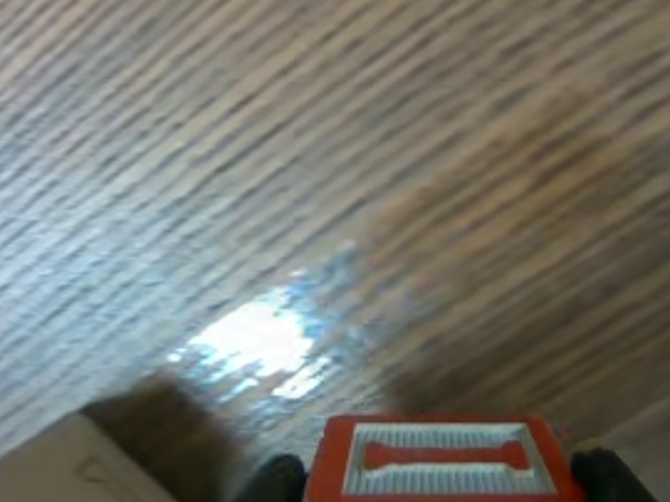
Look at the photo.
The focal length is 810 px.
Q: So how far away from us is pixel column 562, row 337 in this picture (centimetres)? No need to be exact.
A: Its depth is about 11 cm.
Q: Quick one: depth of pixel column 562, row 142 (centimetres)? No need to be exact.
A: Depth: 11 cm.
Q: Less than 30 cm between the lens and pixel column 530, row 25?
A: Yes
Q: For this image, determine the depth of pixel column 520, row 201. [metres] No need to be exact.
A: It's roughly 0.11 m from the lens.
